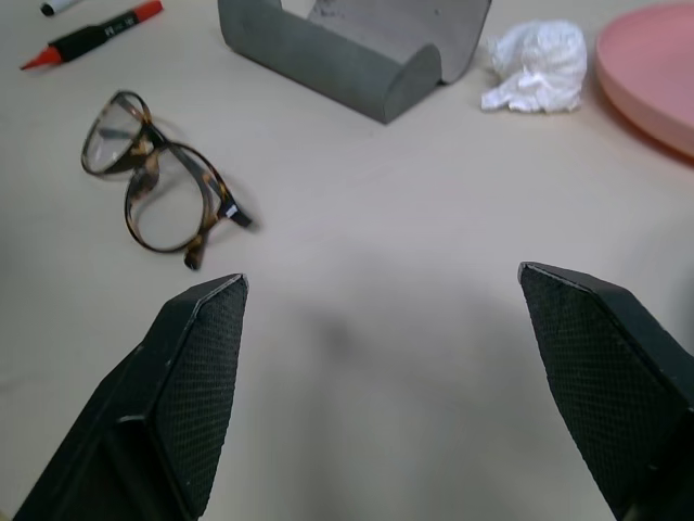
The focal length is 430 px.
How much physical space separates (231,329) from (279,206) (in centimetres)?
11.8

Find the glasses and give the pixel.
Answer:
[158, 180]

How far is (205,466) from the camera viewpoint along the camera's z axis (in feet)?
0.23

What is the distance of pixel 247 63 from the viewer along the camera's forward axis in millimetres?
299

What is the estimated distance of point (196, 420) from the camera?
0.224ft

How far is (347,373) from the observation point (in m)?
0.14

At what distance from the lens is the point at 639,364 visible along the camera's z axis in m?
0.06

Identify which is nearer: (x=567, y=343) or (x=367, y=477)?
(x=567, y=343)

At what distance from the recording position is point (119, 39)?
0.33 metres

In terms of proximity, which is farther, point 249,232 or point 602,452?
point 249,232

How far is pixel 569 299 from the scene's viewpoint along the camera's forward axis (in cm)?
8.0

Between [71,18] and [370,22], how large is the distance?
0.25m

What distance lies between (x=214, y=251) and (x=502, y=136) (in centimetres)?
16.5

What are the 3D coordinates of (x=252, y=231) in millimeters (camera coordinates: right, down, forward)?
(-40, -12, 190)

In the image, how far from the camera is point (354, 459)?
0.406 ft

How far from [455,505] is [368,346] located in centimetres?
5.7

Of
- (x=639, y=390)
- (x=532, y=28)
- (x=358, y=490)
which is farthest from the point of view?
(x=532, y=28)

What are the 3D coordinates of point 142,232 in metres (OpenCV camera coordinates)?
(-0.089, -0.012, 0.189)
